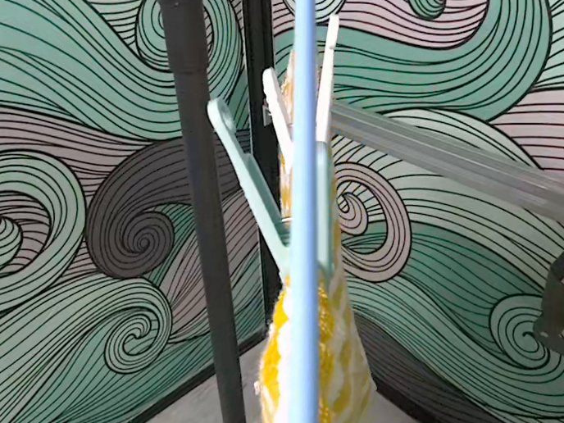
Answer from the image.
**Question:** What's the depth to the point at <47, 358>, in m?
**Answer:** 0.727 metres.

**Question:** Which one's nearer, the point at <2, 17> or the point at <99, 291>?
**Answer:** The point at <2, 17>.

**Question:** quick q: the point at <420, 310> farther from cam than the point at <50, 124>?
**Answer:** Yes.

**Question:** Quick sanity check: the point at <200, 384> more than 2 metres out from the camera?
**Answer:** No.

**Question:** What's the range from the camera to the point at <470, 410>, in m?
**Answer:** 0.756 metres.

**Question:** how far away is the point at <200, 384> from the point at <50, 124>
Report lengths in m.
**Answer:** 0.443 metres.

